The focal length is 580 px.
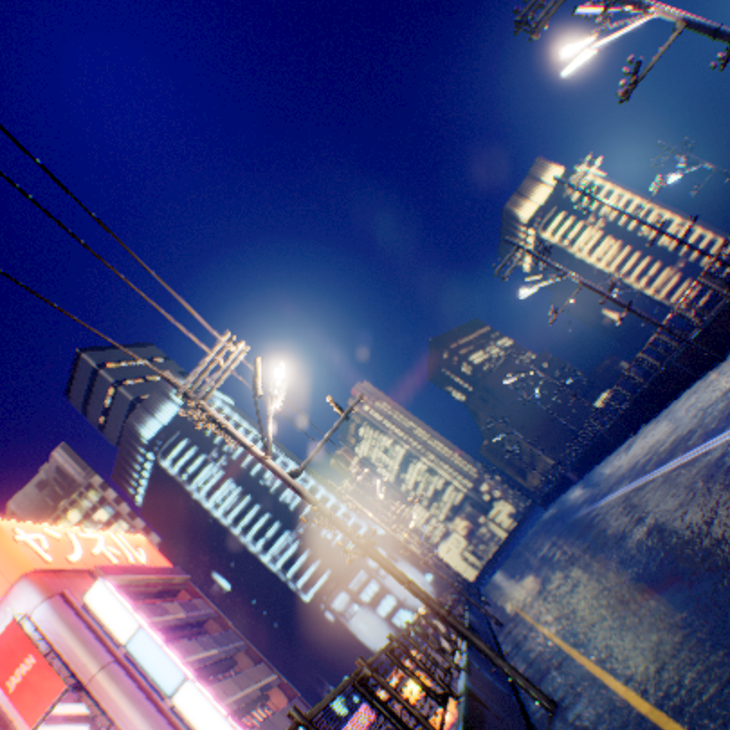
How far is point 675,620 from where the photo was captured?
757 cm

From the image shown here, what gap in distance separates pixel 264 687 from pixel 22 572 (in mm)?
16126

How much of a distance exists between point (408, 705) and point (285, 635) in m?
75.5

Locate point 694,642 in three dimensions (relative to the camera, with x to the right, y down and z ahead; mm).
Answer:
(3681, 3176, 6565)

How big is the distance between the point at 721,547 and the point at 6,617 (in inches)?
1170

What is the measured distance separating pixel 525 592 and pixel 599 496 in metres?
5.74

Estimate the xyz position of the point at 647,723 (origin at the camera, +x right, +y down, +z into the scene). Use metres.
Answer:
(2.97, 3.83, 6.00)

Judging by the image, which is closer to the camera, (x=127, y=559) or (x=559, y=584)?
(x=559, y=584)

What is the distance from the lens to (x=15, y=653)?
23577mm

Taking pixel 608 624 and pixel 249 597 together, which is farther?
pixel 249 597

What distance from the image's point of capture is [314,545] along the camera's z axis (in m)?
76.2

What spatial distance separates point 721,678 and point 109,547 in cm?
3648

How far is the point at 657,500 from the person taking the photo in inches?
577

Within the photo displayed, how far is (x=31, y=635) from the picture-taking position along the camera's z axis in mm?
23800

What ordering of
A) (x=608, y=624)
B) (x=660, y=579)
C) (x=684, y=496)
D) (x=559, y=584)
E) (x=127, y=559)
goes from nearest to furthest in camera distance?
(x=660, y=579) → (x=608, y=624) → (x=684, y=496) → (x=559, y=584) → (x=127, y=559)

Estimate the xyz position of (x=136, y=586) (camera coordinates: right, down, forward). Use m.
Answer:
(-14.05, 13.64, 32.58)

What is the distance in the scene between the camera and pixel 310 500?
10943 millimetres

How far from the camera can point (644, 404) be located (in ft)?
106

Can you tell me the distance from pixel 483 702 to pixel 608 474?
82.1ft

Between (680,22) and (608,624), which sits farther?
(680,22)

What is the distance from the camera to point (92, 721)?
2202cm

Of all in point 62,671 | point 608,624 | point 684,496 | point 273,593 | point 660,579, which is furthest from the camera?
point 273,593

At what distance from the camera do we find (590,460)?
153ft
